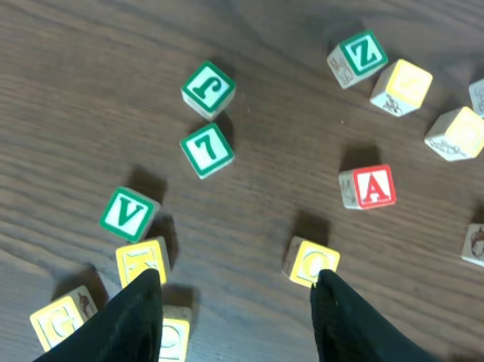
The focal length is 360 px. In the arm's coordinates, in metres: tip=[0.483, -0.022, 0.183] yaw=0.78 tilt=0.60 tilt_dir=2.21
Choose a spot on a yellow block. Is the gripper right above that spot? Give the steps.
Yellow block: at (469, 134)
Going straight down, the gripper lands at: (210, 239)
Gap right in the picture ≈ 0.195 m
Gap up in the picture ≈ 0.081 m
Picture right, in the arm's axes = (cos(yaw), sin(yaw)) = (cos(0.78), sin(0.78)) = (0.711, 0.703)
Picture up, in the arm's axes = (-sin(yaw), cos(yaw)) = (-0.703, 0.711)
Move = gap right * picture right + gap up * picture up = 0.195 * (0.711, 0.703) + 0.081 * (-0.703, 0.711) = (0.082, 0.195) m
Goal = tip + move = (0.483, -0.022) + (0.082, 0.195) = (0.565, 0.173) m
Length of the move = sqrt(0.082^2 + 0.195^2) = 0.212 m
Lined up (within 0.02 m)? 0.212 >= 0.02, so no
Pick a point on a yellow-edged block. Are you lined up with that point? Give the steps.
Yellow-edged block: at (141, 256)
Going straight down, the gripper lands at: (210, 239)
Gap right in the picture ≈ -0.048 m
Gap up in the picture ≈ -0.010 m
Picture right, in the arm's axes = (cos(yaw), sin(yaw)) = (cos(0.78), sin(0.78)) = (0.711, 0.703)
Picture up, in the arm's axes = (-sin(yaw), cos(yaw)) = (-0.703, 0.711)
Move = gap right * picture right + gap up * picture up = -0.048 * (0.711, 0.703) + (-0.010) * (-0.703, 0.711) = (-0.027, -0.041) m
Goal = tip + move = (0.483, -0.022) + (-0.027, -0.041) = (0.456, -0.063) m
Length of the move = sqrt((-0.027)^2 + (-0.041)^2) = 0.049 m
Lined up (within 0.02 m)? 0.049 >= 0.02, so no
